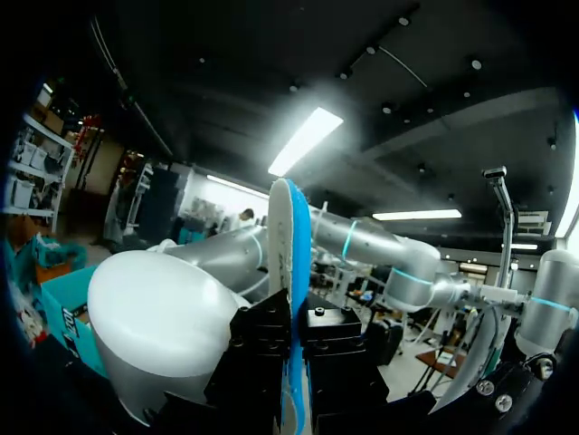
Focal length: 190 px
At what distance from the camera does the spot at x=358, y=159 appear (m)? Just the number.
2.68
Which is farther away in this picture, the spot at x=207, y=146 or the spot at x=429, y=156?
spot at x=207, y=146
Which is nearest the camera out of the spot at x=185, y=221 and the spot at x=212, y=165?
spot at x=185, y=221
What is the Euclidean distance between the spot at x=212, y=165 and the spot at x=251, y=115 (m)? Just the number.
2.20
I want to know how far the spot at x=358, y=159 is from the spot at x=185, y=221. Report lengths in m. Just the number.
2.50
